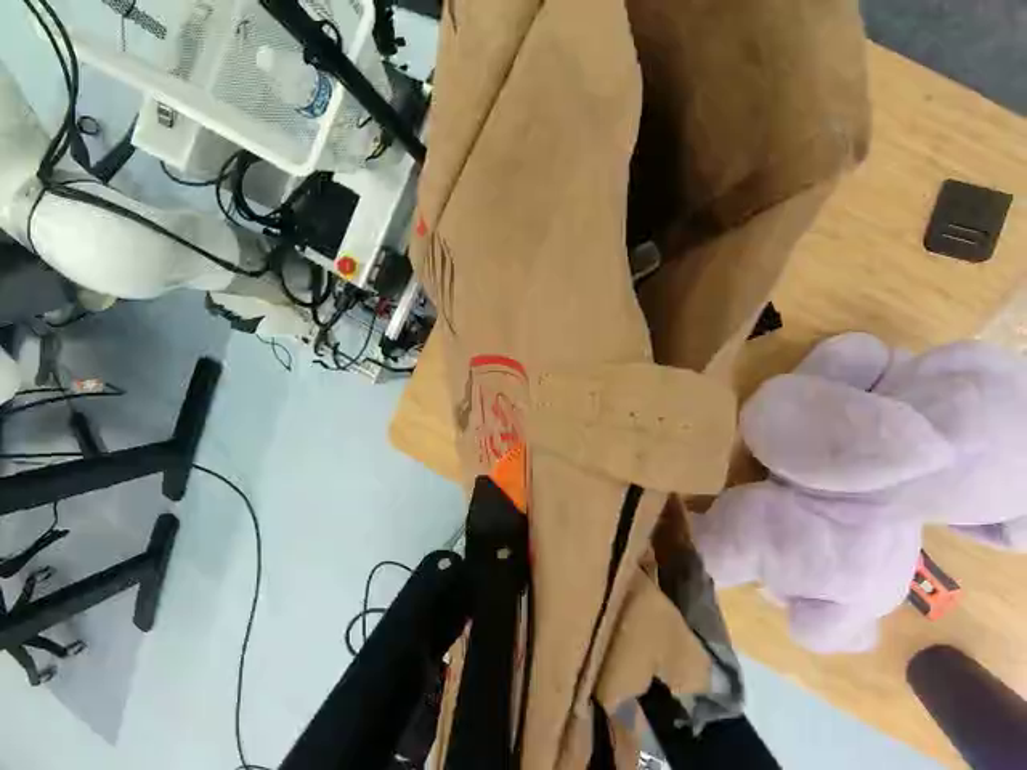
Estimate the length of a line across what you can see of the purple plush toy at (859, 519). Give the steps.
True size ≈ 29.5 cm
Endpoints: (859, 334), (859, 650)
Apparent size = 650 − 334 = 316 px
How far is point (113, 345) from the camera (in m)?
1.425
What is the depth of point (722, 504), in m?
0.364
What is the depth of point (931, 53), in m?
0.351
